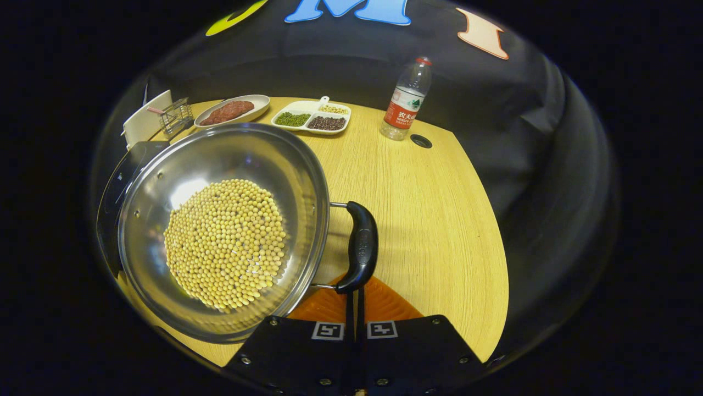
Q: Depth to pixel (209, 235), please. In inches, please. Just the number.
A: 6.0
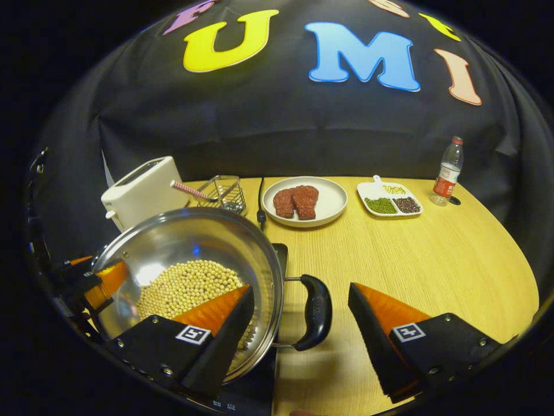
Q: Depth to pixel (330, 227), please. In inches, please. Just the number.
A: 14.7
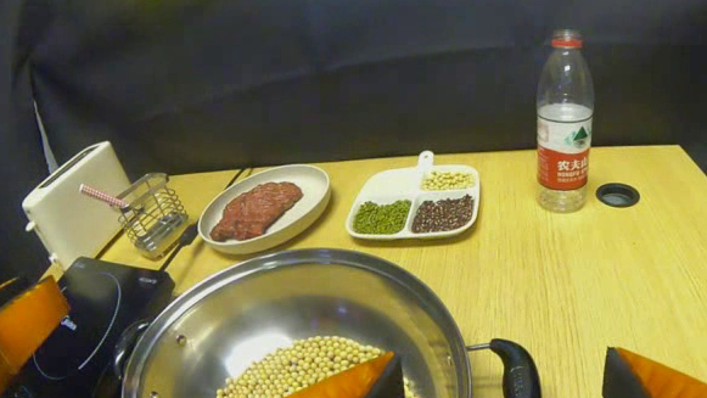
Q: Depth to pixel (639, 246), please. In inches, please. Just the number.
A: 12.0
